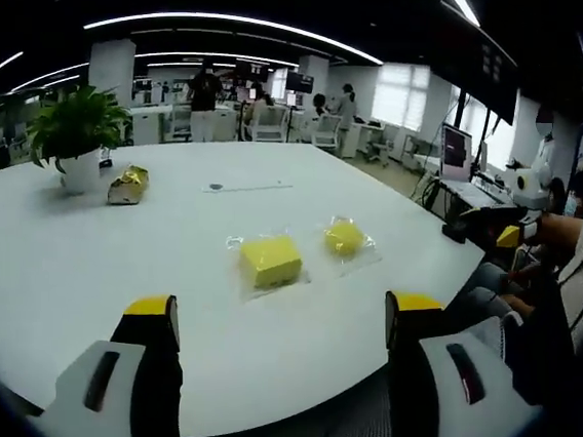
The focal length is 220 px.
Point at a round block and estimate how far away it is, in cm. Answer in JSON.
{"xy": [345, 238], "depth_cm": 42.0}
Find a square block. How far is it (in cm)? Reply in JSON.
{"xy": [271, 261], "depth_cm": 33.6}
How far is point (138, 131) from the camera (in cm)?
248.4
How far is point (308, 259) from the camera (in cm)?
41.0
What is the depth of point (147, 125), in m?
2.523
